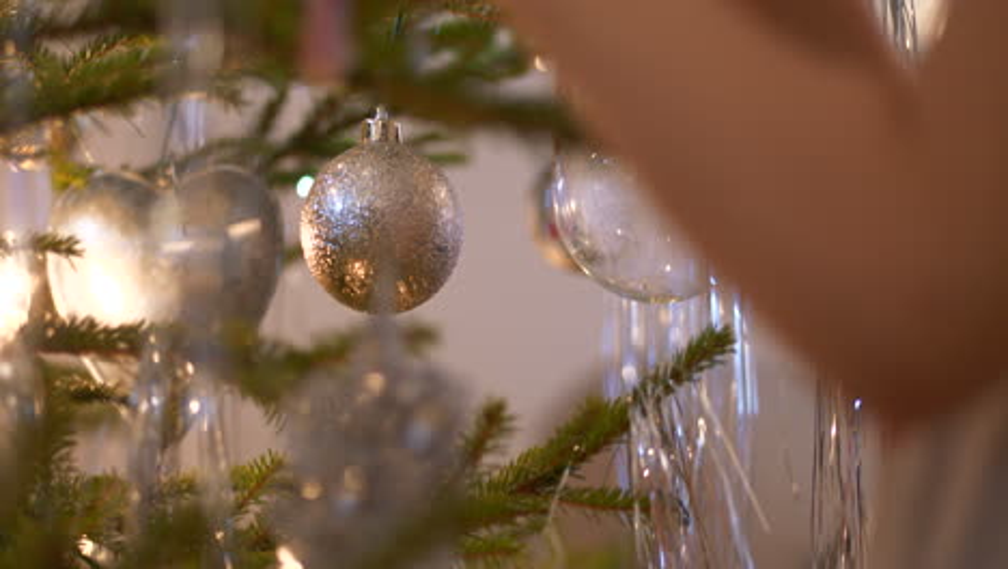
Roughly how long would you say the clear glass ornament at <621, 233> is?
It comes to about 6.3 centimetres.
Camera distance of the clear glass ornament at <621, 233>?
Roughly 63.4 centimetres.
